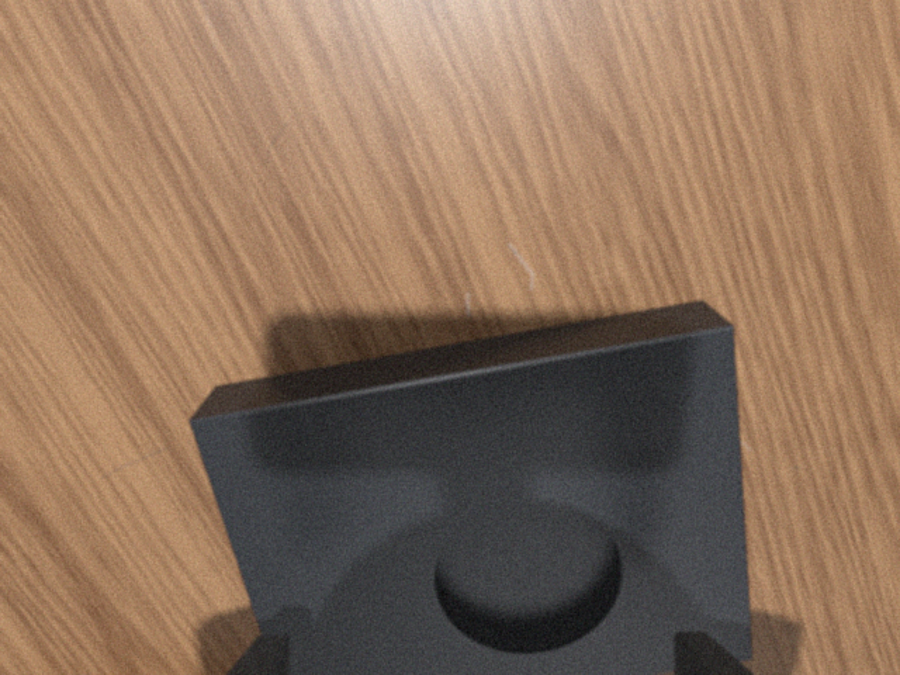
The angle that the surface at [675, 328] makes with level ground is 89°.
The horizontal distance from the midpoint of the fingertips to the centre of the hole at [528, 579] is 1.1 centimetres.
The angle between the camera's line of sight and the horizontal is 71°.
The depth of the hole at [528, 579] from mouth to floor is 0.7 centimetres.
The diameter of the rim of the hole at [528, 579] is 4.0 centimetres.
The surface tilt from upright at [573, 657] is 90°.
